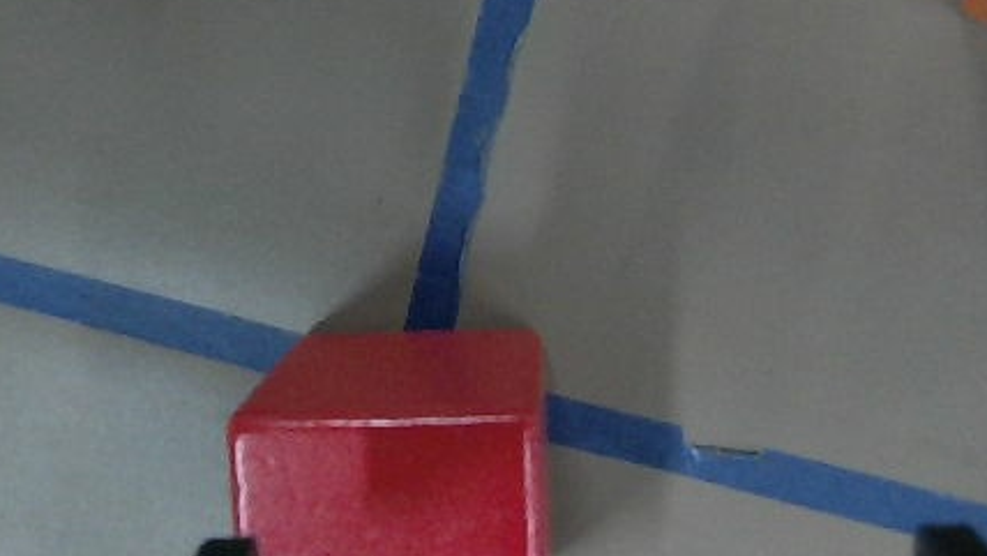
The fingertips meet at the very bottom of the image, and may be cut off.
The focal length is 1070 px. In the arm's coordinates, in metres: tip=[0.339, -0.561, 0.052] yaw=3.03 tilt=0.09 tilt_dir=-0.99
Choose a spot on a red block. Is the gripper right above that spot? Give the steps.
Red block: at (393, 541)
Where the gripper would land: (577, 444)
Error right in the picture ≈ -0.029 m
Error up in the picture ≈ -0.001 m
Picture right, in the arm's axes = (cos(yaw), sin(yaw)) = (cos(3.03), sin(3.03)) = (-0.994, 0.111)
Picture up, in the arm's axes = (-sin(yaw), cos(yaw)) = (-0.111, -0.994)
Move = error right × picture right + error up × picture up = -0.029 × (-0.994, 0.111) + (-0.001) × (-0.111, -0.994) = (0.029, -0.002) m
Target = tip + move = (0.339, -0.561) + (0.029, -0.002) = (0.368, -0.563) m
Length of the move = √(0.029² + (-0.002)²) = 0.029 m
Lined up (within 0.02 m)? 0.029 ≥ 0.02, so no
